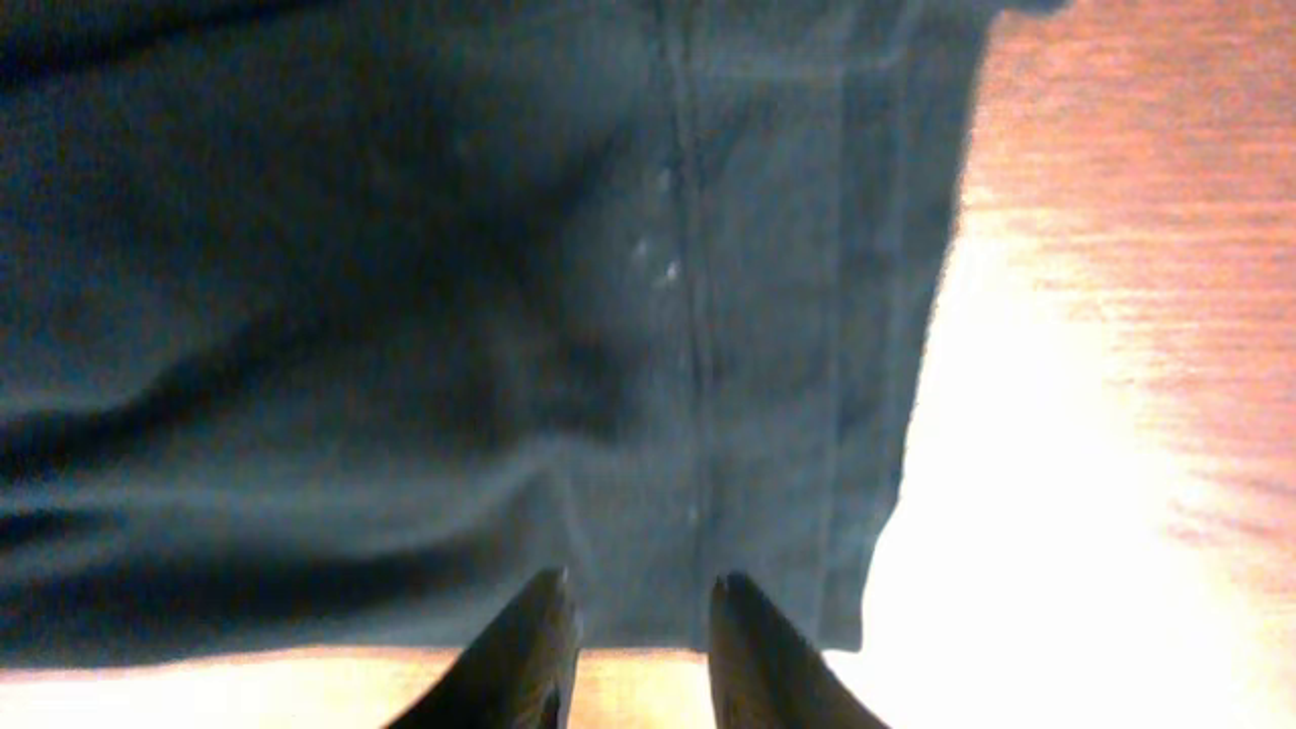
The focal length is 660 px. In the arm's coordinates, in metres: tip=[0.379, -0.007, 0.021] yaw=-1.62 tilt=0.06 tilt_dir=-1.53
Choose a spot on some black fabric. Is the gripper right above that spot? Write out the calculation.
Black fabric: at (308, 239)
Going straight down, the gripper lands at: (631, 473)
Offset right in the picture ≈ -0.051 m
Offset up in the picture ≈ 0.046 m
Picture right, in the arm's axes = (cos(yaw), sin(yaw)) = (cos(-1.62), sin(-1.62)) = (-0.049, -0.999)
Picture up, in the arm's axes = (-sin(yaw), cos(yaw)) = (0.999, -0.049)
Move = offset right · picture right + offset up · picture up = -0.051 · (-0.049, -0.999) + 0.046 · (0.999, -0.049) = (0.048, 0.049) m
Target = tip + move = (0.379, -0.007) + (0.048, 0.049) = (0.427, 0.042) m
Distance to move = √(0.048² + 0.049²) = 0.069 m
Lined up (within 0.02 m)? 0.069 ≥ 0.02, so no
